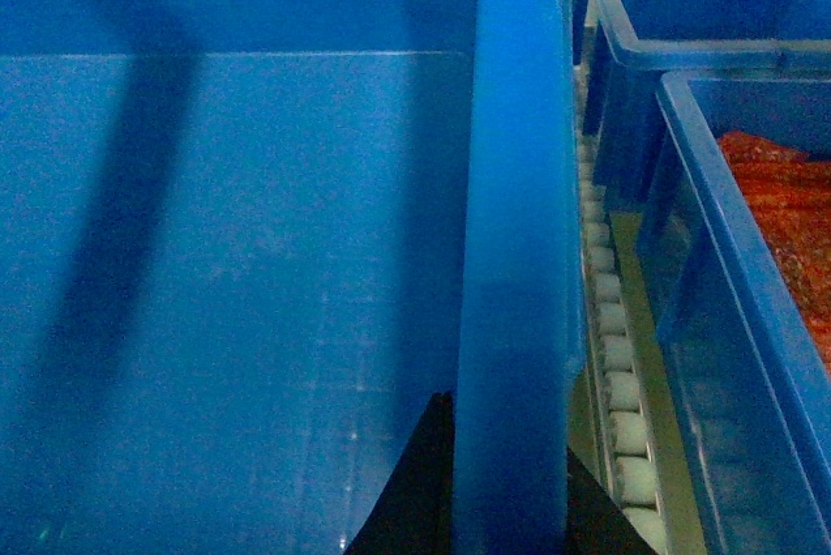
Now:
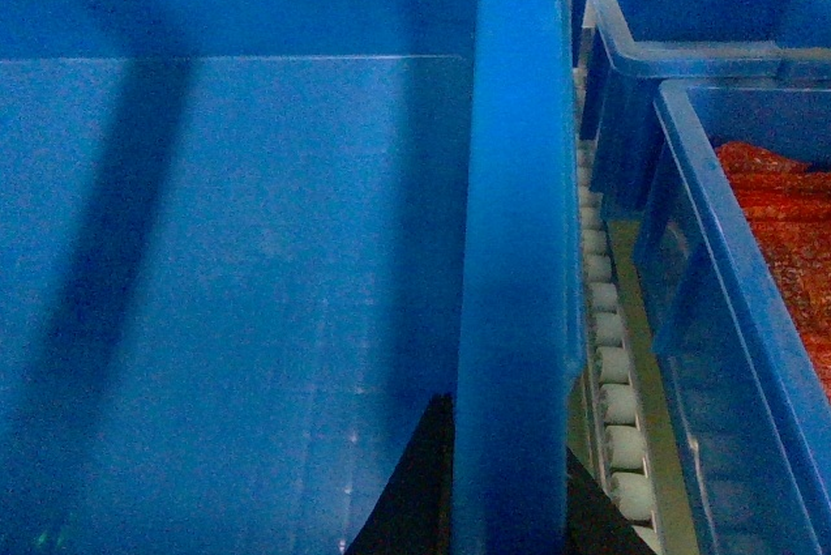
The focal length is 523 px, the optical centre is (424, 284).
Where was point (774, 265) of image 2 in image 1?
[775, 252]
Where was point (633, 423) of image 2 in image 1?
[637, 409]
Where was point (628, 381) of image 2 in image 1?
[631, 369]
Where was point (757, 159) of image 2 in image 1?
[758, 149]
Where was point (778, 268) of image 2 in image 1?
[778, 254]
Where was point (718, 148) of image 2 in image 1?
[719, 138]
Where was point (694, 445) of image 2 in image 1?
[697, 430]
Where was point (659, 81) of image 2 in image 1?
[661, 73]
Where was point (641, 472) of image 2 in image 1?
[644, 456]
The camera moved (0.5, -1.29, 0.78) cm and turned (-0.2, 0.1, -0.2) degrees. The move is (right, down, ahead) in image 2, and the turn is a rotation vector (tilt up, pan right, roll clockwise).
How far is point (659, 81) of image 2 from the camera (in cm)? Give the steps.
Same point in image 1: (661, 73)
Lens distortion: small
Corrected for the turn = (661, 73) rotated by (0.2, -0.1, 0.2) degrees = (661, 72)
Shift in y = 72 - 81 = -9 px, too small to triangulate
Depth: about 38.3 cm
